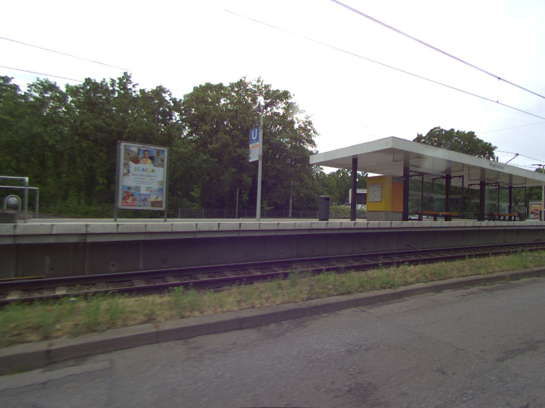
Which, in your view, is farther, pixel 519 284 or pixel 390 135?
pixel 390 135

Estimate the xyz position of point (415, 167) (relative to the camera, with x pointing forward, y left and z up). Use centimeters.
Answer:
(1735, -743, 181)

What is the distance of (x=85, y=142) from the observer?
116ft

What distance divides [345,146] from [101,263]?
1036 cm

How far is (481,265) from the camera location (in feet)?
26.0

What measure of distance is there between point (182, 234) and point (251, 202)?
28363mm

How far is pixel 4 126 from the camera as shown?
28.0m

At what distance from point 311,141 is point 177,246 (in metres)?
27.5

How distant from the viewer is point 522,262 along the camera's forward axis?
339 inches

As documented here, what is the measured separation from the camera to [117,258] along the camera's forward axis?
8088 mm

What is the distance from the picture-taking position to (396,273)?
6657mm

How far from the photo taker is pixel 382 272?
6249mm

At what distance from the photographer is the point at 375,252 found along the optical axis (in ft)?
35.2

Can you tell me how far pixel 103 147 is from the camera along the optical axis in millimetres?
31801

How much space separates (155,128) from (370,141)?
21.4 meters

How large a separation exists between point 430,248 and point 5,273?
12.4 metres

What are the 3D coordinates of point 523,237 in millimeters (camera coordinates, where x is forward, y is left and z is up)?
(18771, -14220, -1852)

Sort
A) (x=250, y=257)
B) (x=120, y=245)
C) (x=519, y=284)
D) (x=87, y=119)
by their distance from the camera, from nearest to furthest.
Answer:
(x=519, y=284), (x=120, y=245), (x=250, y=257), (x=87, y=119)

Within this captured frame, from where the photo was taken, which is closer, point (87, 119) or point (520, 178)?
point (520, 178)

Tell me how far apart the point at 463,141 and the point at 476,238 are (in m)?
44.8

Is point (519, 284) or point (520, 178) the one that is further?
point (520, 178)

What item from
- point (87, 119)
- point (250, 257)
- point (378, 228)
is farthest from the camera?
point (87, 119)

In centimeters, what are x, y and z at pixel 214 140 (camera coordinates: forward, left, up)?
(3193, 549, 579)
